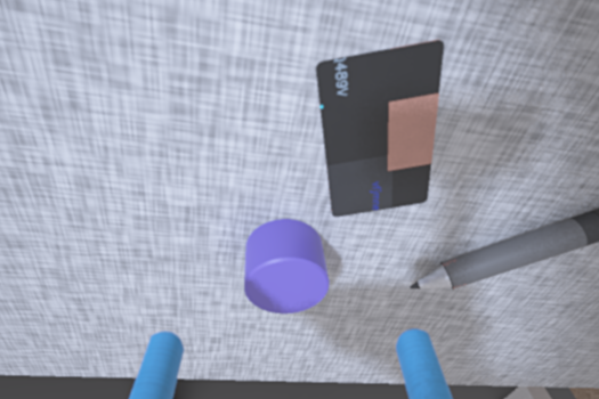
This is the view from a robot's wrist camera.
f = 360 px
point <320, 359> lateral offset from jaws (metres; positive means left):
-0.027
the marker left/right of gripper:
right
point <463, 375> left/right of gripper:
right
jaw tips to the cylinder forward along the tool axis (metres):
0.053
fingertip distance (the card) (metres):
0.106
